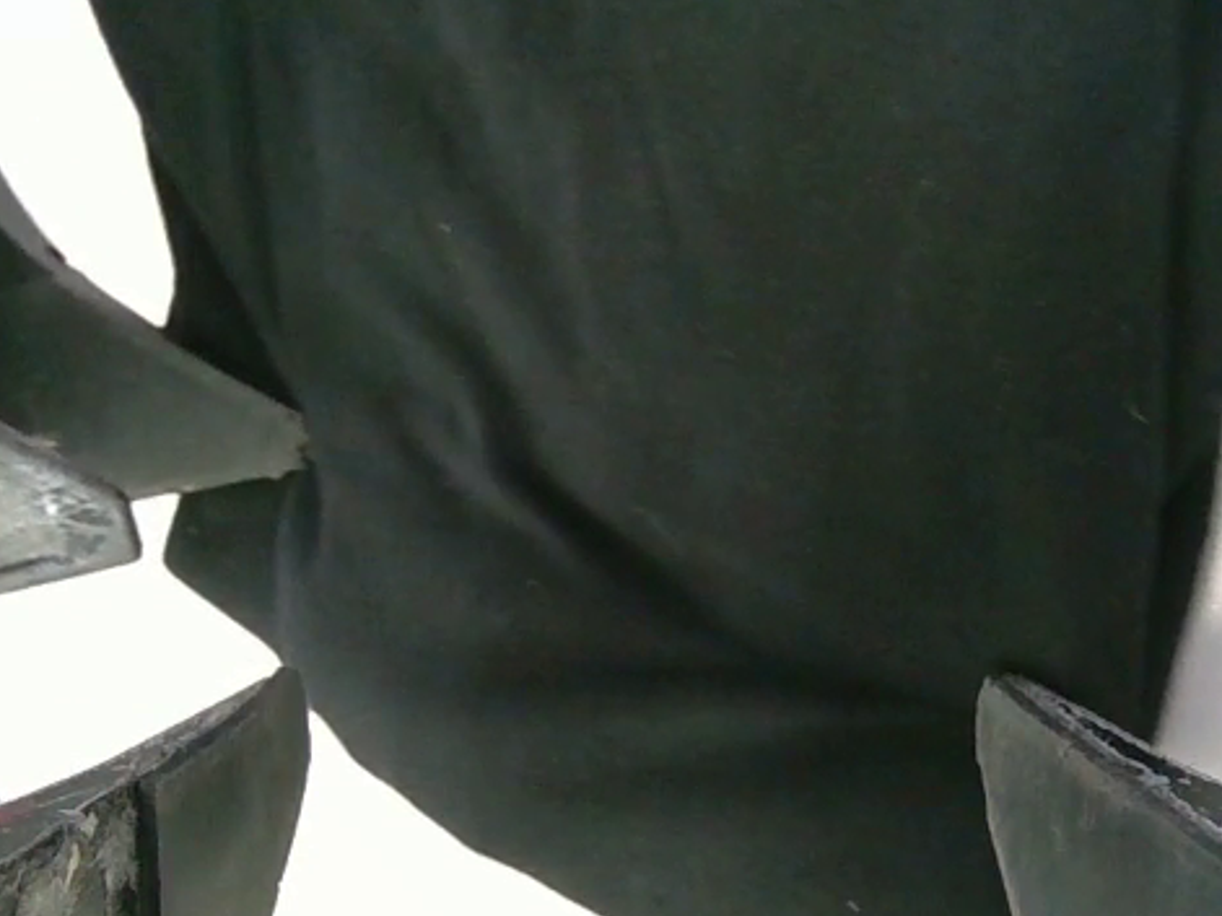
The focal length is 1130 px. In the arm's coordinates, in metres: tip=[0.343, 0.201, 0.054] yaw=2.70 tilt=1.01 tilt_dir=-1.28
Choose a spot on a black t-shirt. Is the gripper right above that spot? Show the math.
Black t-shirt: at (743, 304)
Where the gripper would land: (801, 652)
Offset right in the picture: about -0.008 m
Offset up in the picture: about 0.052 m
Picture right, in the arm's axes = (cos(yaw), sin(yaw)) = (cos(2.70), sin(2.70)) = (-0.904, 0.427)
Picture up, in the arm's axes = (-sin(yaw), cos(yaw)) = (-0.427, -0.904)
Move = offset right * picture right + offset up * picture up = -0.008 * (-0.904, 0.427) + 0.052 * (-0.427, -0.904) = (-0.015, -0.050) m
Target = tip + move = (0.343, 0.201) + (-0.015, -0.050) = (0.328, 0.151) m
Distance to move = sqrt((-0.015)^2 + (-0.050)^2) = 0.052 m
Lined up (within 0.02 m)? 0.052 >= 0.02, so no
